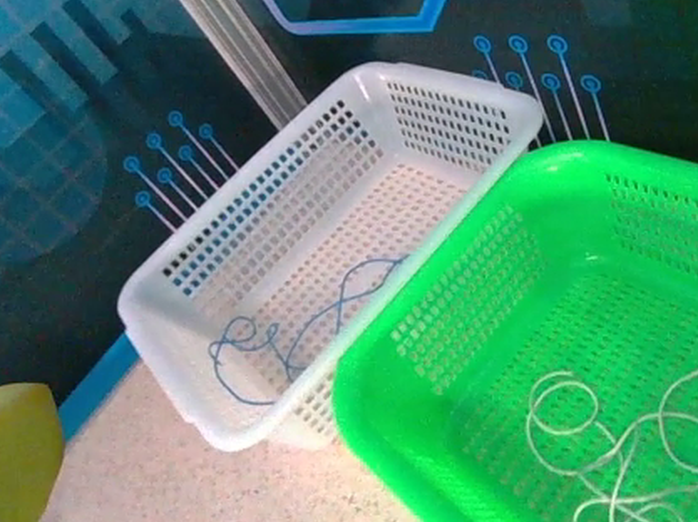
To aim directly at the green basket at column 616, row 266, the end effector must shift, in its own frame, down.
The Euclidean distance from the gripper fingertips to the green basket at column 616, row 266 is 0.437 meters.
